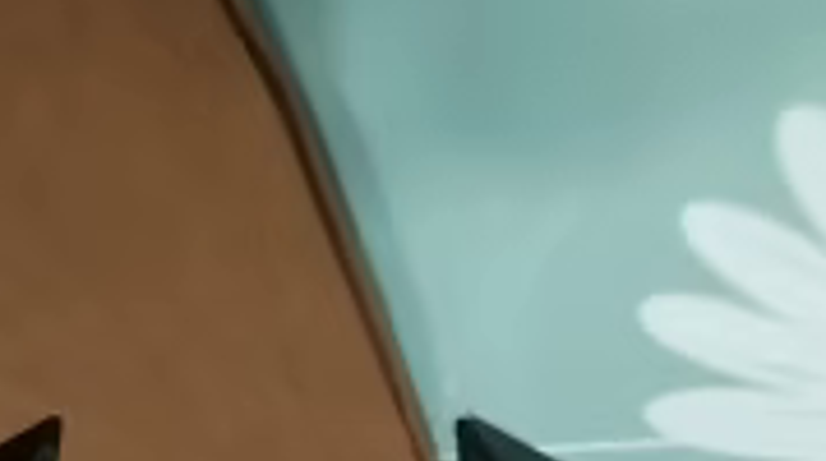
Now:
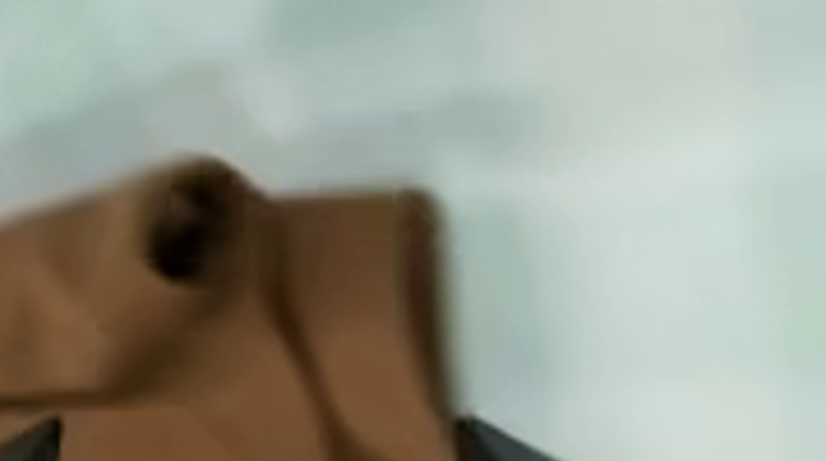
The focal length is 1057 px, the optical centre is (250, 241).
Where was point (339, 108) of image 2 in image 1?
out of view
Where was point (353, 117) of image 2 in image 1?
out of view
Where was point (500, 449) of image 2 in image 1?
on the gripper
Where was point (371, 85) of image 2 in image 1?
out of view
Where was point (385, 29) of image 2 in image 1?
out of view
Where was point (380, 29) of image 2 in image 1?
out of view
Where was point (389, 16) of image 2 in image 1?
out of view
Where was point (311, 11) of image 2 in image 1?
out of view
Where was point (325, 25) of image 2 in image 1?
out of view
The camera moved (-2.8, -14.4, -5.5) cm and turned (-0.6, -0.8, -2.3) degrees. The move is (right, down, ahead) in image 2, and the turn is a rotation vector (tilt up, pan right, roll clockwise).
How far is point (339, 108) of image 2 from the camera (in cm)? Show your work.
Match in image 1: out of view, so can't triangulate
Estimated depth: about 21.5 cm
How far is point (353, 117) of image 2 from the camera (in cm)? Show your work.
Match in image 1: out of view, so can't triangulate
Estimated depth: about 21.5 cm
